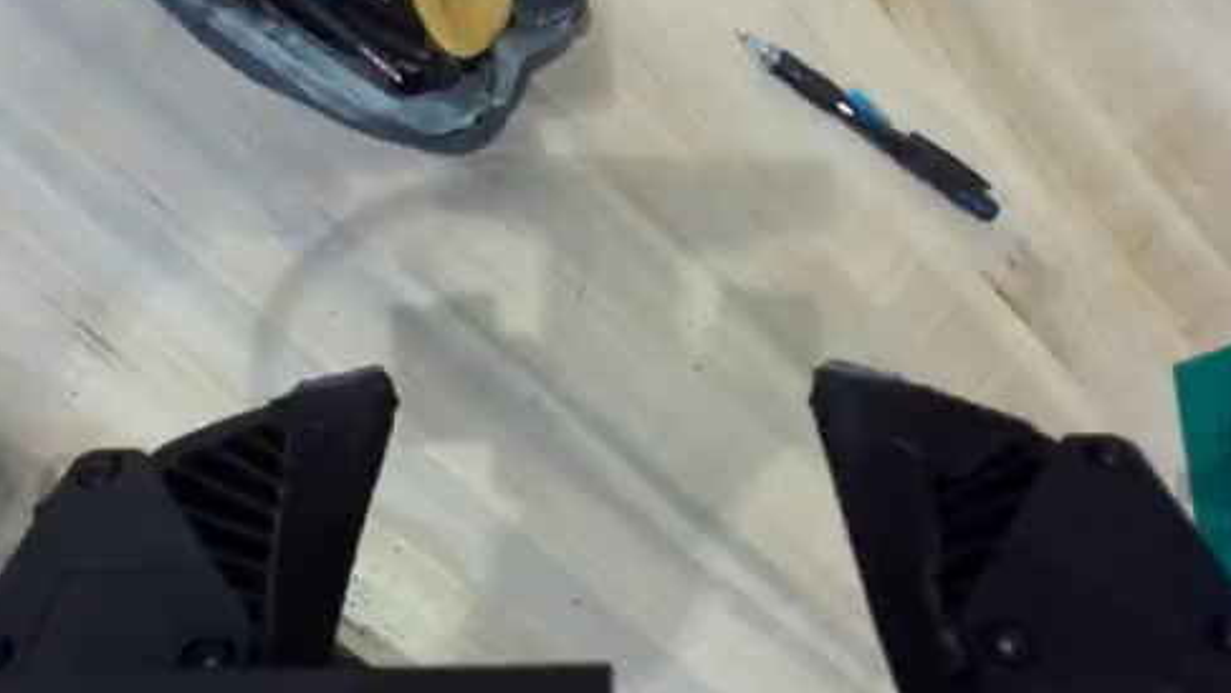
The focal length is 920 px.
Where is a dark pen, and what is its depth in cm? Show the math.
Location: (868, 125)
Edge pixels: (748, 33), (999, 212)
Apparent span = sqrt((999 - 748)^2 + (212 - 33)^2) = 308 px
Real span ≈ 14.2 cm
Distance from the camera = focal length * real span / apparent span = 920 * 14.2 / 308 = 42.4 cm
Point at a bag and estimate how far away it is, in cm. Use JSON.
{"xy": [360, 1], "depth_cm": 35.3}
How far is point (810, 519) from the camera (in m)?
0.453
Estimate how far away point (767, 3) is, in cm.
39.7
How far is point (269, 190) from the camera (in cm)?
38.7
